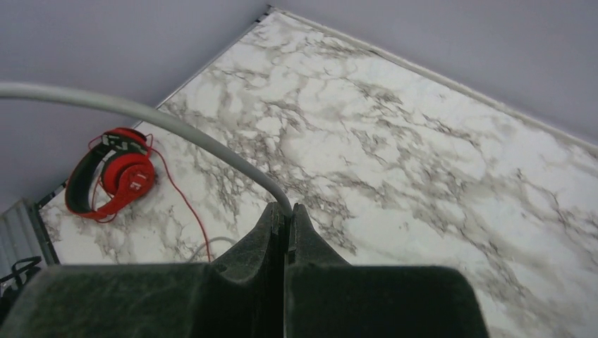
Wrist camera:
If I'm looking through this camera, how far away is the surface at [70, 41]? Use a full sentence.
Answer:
The estimated depth of the surface at [70, 41] from the camera is 57.3 cm.
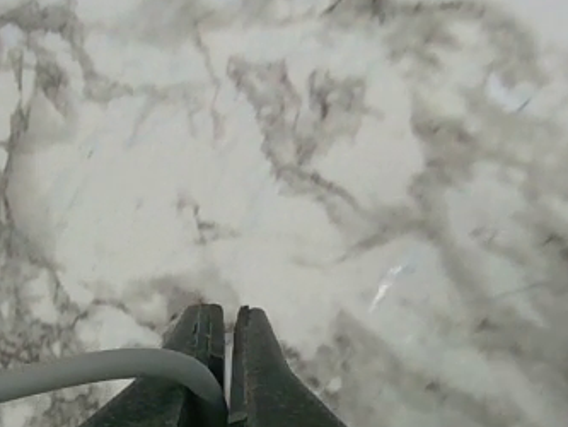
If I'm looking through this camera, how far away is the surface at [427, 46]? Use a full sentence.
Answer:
The estimated depth of the surface at [427, 46] from the camera is 24.5 cm.
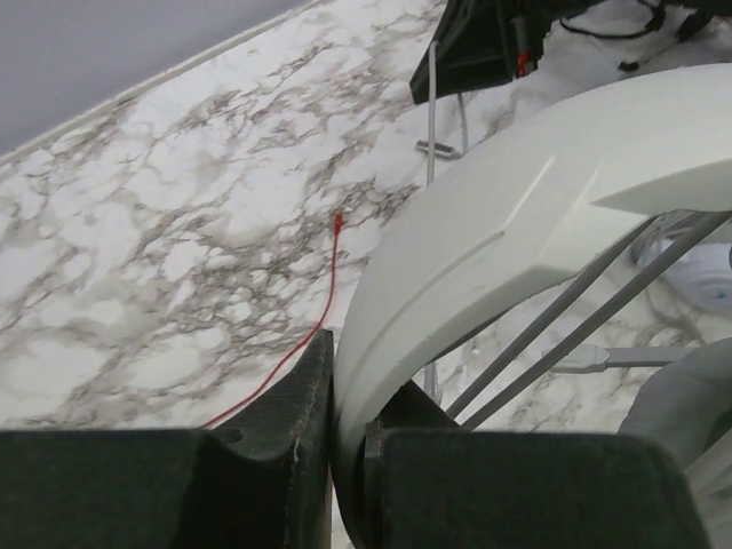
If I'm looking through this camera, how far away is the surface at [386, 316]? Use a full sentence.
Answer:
The estimated depth of the surface at [386, 316] from the camera is 9.0 cm.
